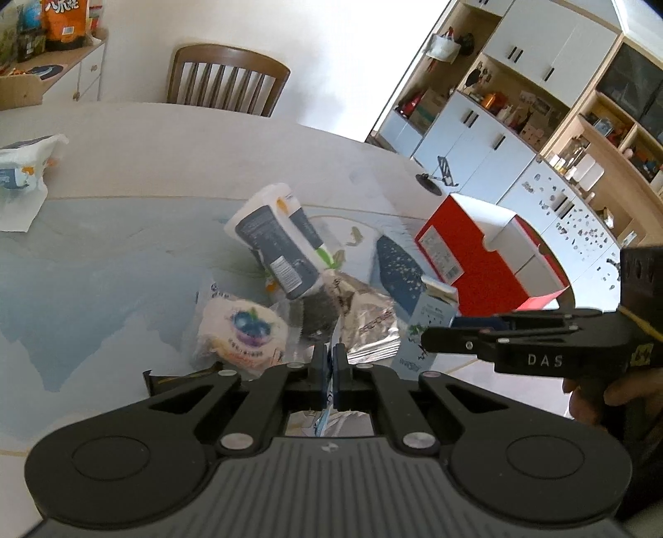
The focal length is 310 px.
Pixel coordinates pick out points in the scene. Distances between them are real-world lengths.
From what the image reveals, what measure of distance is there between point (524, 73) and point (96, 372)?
2.78m

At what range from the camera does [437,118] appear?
2455 millimetres

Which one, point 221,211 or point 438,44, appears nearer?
point 221,211

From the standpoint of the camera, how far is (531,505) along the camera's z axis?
1.32 inches

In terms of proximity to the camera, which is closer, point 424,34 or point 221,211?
point 221,211

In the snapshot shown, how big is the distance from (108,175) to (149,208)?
0.309 feet

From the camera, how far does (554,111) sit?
5.801 feet

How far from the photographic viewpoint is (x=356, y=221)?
18.97 inches

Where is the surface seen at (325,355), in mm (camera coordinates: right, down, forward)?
(-1, 31, 119)

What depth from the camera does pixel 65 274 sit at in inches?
8.67

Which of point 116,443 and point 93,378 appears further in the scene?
point 93,378

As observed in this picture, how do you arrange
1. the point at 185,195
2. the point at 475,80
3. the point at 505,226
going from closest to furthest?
1. the point at 185,195
2. the point at 505,226
3. the point at 475,80

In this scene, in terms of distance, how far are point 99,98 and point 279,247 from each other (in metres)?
1.20

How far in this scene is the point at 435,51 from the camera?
2.35m

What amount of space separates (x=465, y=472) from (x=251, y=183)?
0.45 metres

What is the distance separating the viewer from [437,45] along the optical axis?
229.9 centimetres

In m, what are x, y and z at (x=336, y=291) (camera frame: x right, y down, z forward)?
(0.008, 0.016, 0.313)

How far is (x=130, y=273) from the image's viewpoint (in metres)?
0.26

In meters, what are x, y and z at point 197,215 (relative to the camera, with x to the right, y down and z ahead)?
(-0.159, -0.073, 0.346)

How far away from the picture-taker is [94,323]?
0.21 metres

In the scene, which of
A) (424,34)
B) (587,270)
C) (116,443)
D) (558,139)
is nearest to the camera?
(116,443)

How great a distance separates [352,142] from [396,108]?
269.5cm

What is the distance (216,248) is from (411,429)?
0.31 metres
